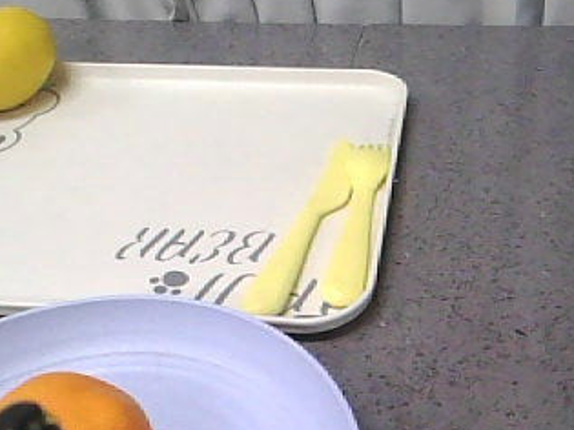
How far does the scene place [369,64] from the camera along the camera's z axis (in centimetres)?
66.3

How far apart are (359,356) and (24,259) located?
197 millimetres

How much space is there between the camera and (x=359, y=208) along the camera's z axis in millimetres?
502

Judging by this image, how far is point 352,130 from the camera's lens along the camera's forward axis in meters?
0.58

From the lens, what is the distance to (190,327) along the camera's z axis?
0.41 meters

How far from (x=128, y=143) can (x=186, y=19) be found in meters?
0.20

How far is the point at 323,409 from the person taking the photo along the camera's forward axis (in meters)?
0.36

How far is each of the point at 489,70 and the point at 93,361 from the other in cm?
36.9

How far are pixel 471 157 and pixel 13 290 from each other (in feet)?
0.91

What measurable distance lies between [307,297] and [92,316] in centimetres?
10.4

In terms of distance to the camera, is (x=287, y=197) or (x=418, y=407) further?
(x=287, y=197)

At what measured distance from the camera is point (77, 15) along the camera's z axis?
0.78m

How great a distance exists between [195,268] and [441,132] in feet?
0.65

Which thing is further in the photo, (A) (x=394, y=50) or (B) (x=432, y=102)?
(A) (x=394, y=50)

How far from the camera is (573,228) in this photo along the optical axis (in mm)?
482

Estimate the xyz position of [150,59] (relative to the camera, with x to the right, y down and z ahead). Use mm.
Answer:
(-105, -120, 700)

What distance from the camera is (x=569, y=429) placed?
0.37 meters

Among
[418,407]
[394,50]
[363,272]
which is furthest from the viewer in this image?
[394,50]

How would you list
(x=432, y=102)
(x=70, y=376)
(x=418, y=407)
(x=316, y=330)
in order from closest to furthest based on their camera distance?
(x=70, y=376) → (x=418, y=407) → (x=316, y=330) → (x=432, y=102)

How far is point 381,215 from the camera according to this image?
0.49m

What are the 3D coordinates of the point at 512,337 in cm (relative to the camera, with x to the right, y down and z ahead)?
(10.7, 5.8, 41.9)

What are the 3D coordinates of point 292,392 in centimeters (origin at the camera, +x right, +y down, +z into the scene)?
(0.2, 7.4, 37.5)
